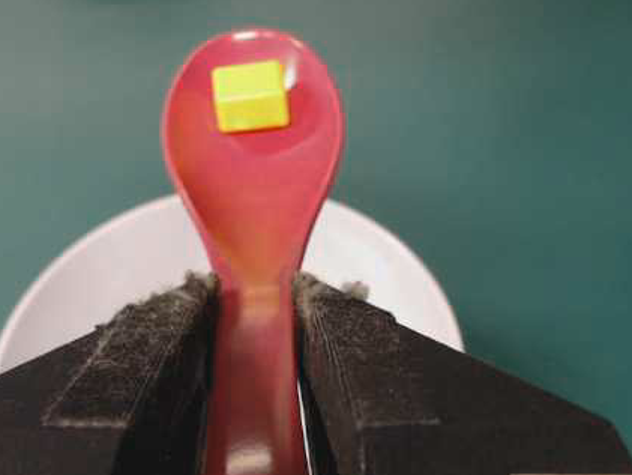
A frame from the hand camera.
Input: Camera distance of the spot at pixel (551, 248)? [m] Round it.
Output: 0.42
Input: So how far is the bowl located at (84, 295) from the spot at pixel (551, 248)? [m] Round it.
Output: 0.20
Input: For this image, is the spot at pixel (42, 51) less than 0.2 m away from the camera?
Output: Nope
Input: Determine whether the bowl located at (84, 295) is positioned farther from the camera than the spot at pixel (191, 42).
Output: Nope
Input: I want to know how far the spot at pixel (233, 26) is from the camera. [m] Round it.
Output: 0.51
